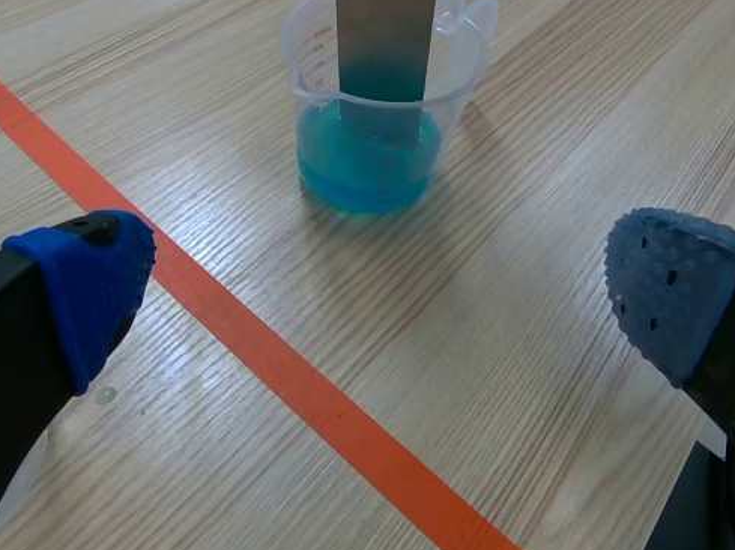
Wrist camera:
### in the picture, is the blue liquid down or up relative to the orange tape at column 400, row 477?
Up.

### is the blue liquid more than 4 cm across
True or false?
True.

